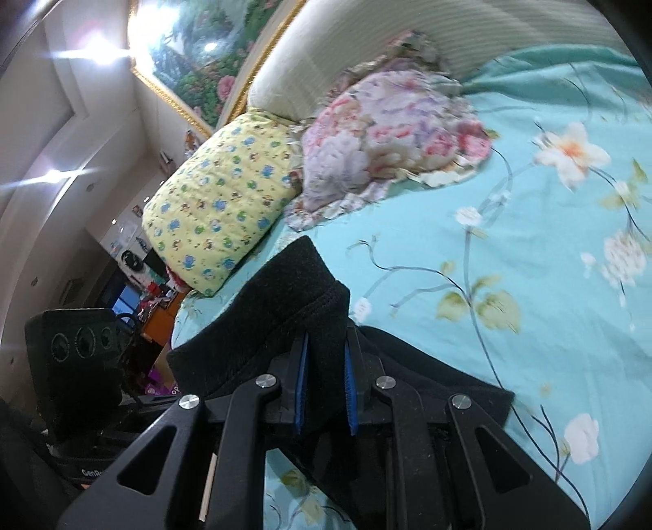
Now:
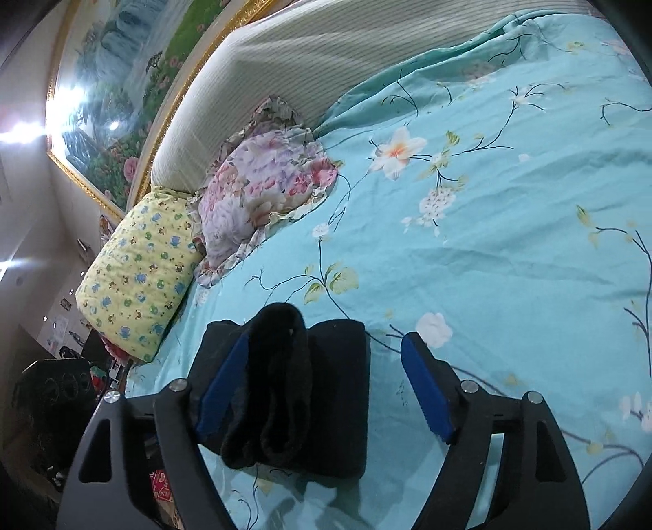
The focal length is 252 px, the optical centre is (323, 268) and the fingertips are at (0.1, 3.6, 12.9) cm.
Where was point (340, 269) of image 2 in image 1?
[495, 289]
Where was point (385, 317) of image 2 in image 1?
[539, 391]
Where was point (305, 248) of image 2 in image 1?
[444, 233]
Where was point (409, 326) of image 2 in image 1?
[561, 421]
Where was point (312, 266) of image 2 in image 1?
[453, 264]
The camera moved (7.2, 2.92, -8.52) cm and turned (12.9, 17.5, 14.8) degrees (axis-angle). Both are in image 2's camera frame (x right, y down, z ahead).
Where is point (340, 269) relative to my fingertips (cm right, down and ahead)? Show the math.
Match in image 1: (495, 289)
Lens distortion: too large to triangulate
Depth by eye ≈ 29.0 cm
Right of the camera = (x - centre x) × depth / focal length = (340 - 323) × 29.0 / 252 = 2.0 cm
Down from the camera = (y - centre y) × depth / focal length = (269 - 268) × 29.0 / 252 = 0.1 cm
From the fingertips = (right, down, depth) - fingertips = (2.0, 0.1, 29.0) - (0.1, 3.6, 12.9) = (1.9, -3.5, 16.1) cm
Between the fingers? no
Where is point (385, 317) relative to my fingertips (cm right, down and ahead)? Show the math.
Match in image 1: (539, 391)
Lens distortion: too large to triangulate
Depth by eye ≈ 21.0 cm
Right of the camera ≈ 5.3 cm
Down from the camera ≈ 4.2 cm
From the fingertips = (right, down, depth) - fingertips = (5.3, 4.2, 21.0) - (0.1, 3.6, 12.9) = (5.2, 0.6, 8.1) cm
Between the fingers? no
